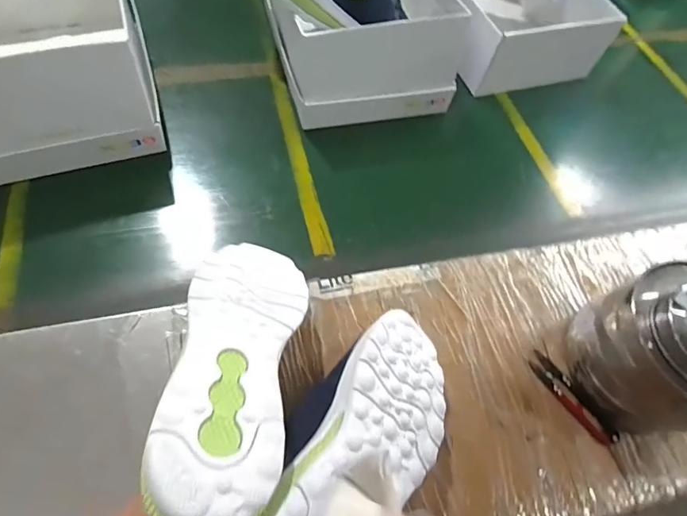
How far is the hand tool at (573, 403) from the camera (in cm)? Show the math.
Edges: (532, 356), (615, 442)
Real size parallel to the image plane ~ 11.9 cm
Size in pixels = sqrt((615 - 532)**2 + (442 - 356)**2) = 120 px
Focal length ~ 450 px
Depth = focal length * real size / size in pixels = 450 * 11.9 / 120 = 44.6 cm
